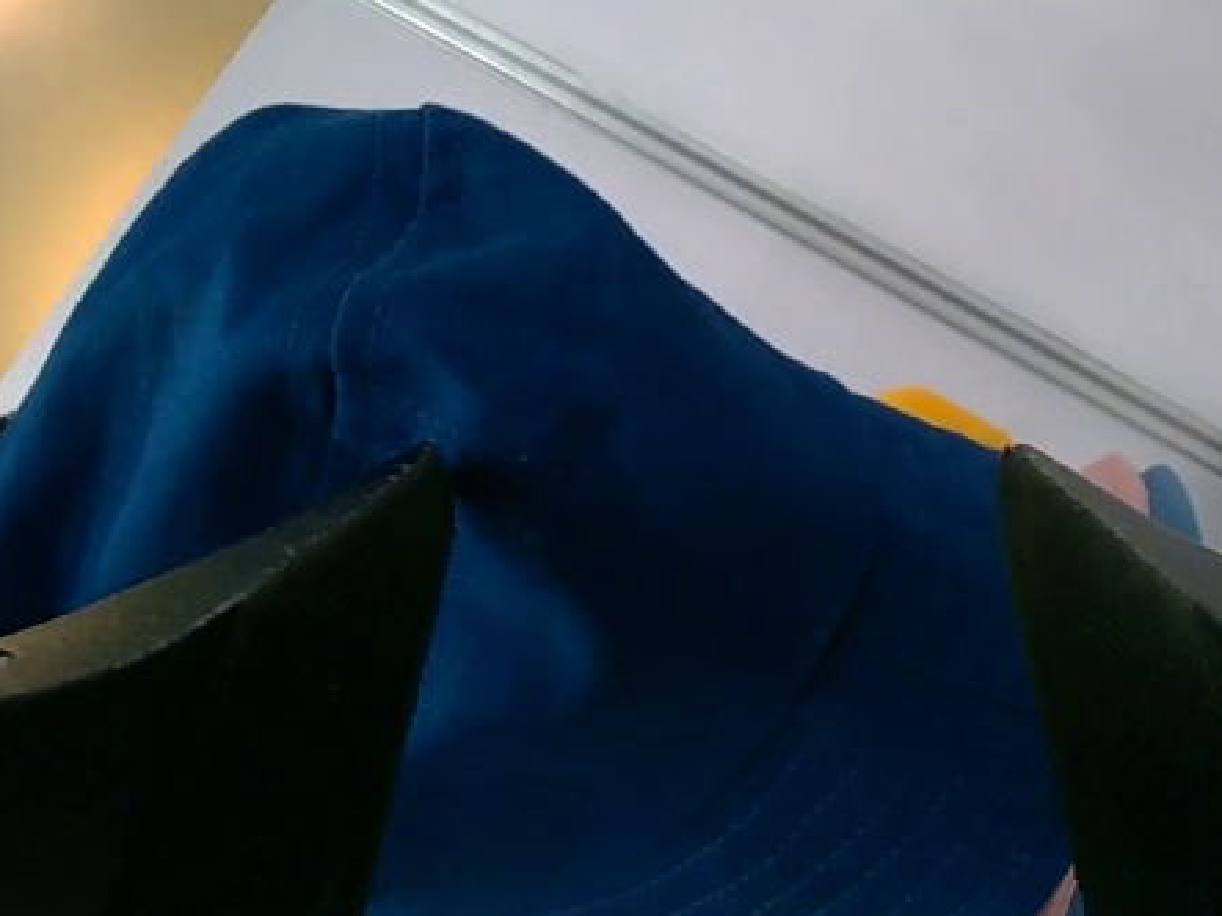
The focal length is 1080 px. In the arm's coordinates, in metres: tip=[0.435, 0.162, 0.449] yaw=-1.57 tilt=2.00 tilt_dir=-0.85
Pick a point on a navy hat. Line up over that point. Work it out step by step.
Navy hat: pixel (729, 743)
Spot straight below the gripper: (729, 456)
Error right in the picture ≈ -0.035 m
Error up in the picture ≈ 0.005 m, after correcting for the viewing angle (in raw pixels, the point is below the landing spot)
Picture right, in the arm's axes = (cos(yaw), sin(yaw)) = (cos(-1.57), sin(-1.57)) = (0.001, -1.000)
Picture up, in the arm's axes = (-sin(yaw), cos(yaw)) = (1.000, 0.001)
Move = error right * picture right + error up * picture up = -0.035 * (0.001, -1.000) + 0.005 * (1.000, 0.001) = (0.005, 0.035) m
Target = tip + move = (0.435, 0.162) + (0.005, 0.035) = (0.440, 0.197) m
Distance to move = sqrt(0.005^2 + 0.035^2) = 0.035 m
Lined up already (within 0.02 m)? 0.035 >= 0.02, so no
